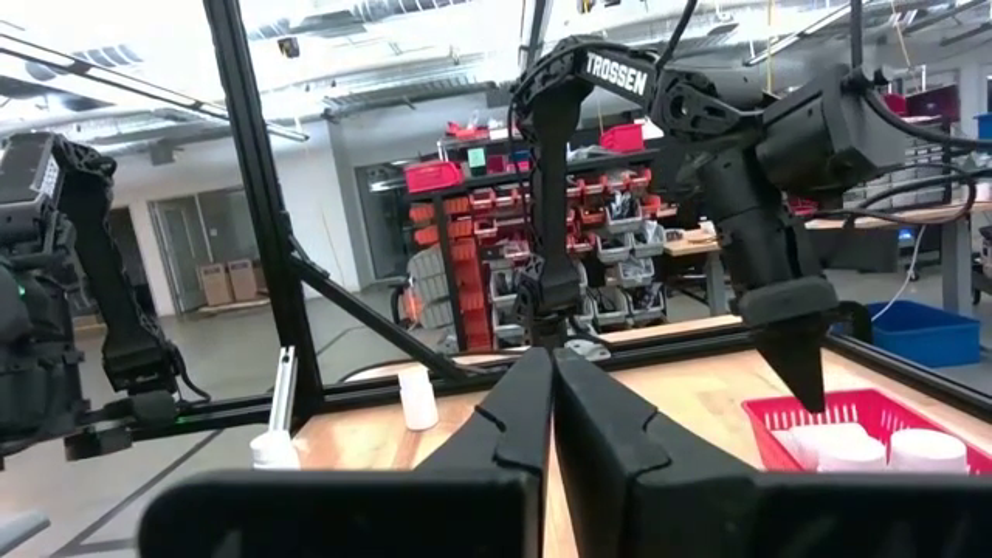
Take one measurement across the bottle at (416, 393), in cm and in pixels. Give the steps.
Actual span ≈ 7.6 cm
Edge pixels: (412, 371), (424, 430)
Span in the image = √((424 - 412)² + (430 - 371)²) = 60 px
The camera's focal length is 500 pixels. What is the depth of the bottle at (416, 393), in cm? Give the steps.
Distance = focal length · actual span / span in the image = 500 · 7.6 / 60 = 63.3 cm
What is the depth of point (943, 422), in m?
0.455
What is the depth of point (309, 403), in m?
0.725
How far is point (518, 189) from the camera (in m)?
2.429
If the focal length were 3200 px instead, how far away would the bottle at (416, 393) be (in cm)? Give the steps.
Distance = focal length · actual span / span in the image = 3200 · 7.6 / 60 = 405.3 cm
